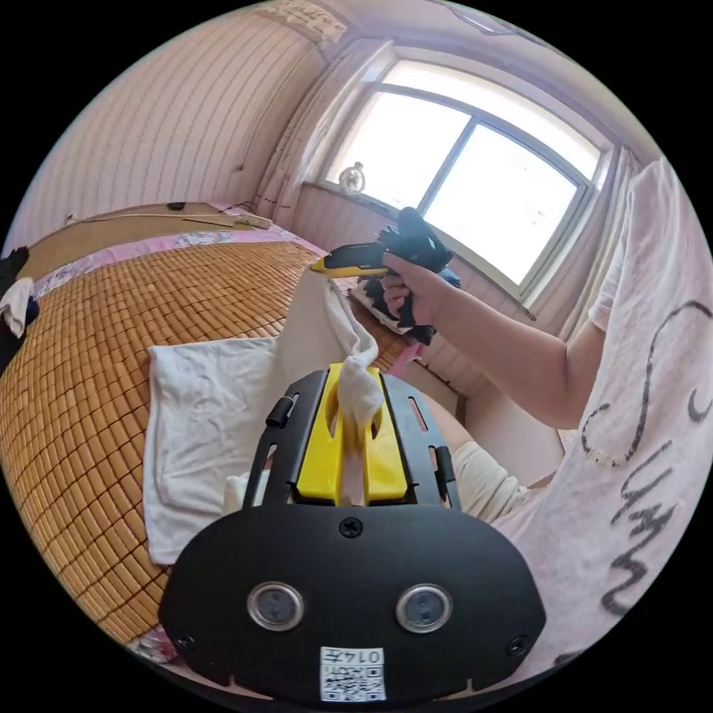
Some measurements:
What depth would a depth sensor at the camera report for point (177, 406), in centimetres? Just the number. 23.3
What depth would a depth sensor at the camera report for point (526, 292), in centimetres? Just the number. 123.0
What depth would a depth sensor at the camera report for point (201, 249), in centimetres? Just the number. 57.3
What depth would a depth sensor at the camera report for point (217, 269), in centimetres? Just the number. 52.9
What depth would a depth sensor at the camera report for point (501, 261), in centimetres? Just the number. 126.8
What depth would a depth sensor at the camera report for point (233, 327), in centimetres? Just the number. 39.3
